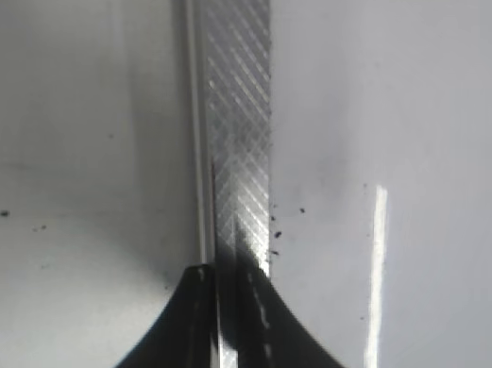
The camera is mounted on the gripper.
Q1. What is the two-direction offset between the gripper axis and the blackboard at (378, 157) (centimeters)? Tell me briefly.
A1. You'd go 4.4 cm right and 3.5 cm up.

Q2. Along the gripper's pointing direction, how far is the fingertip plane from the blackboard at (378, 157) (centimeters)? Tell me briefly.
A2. Estimated 2.4 cm.

